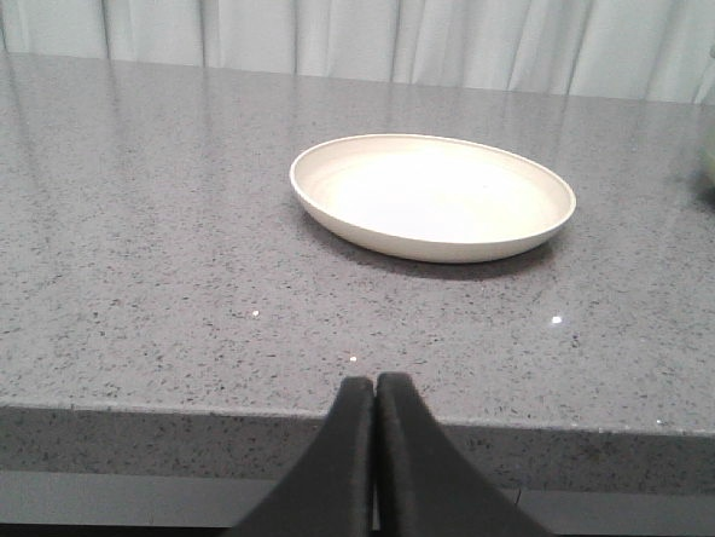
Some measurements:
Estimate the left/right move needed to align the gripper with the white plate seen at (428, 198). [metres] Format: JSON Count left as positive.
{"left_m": -0.048}
